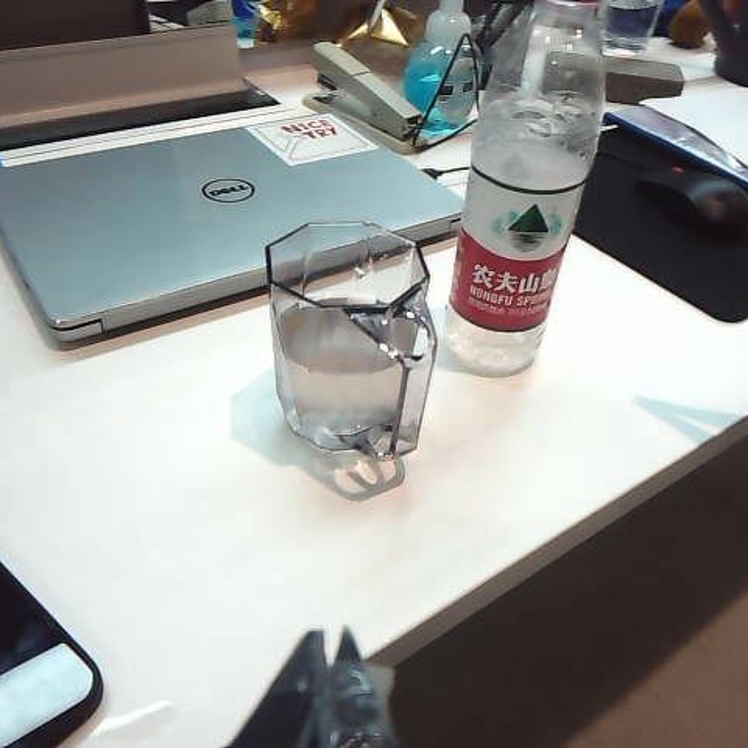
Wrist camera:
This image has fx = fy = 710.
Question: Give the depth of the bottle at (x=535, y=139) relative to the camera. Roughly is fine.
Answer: 35 cm.

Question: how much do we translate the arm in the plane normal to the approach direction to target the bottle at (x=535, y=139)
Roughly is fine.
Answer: 7 cm to the right, 1 cm up.

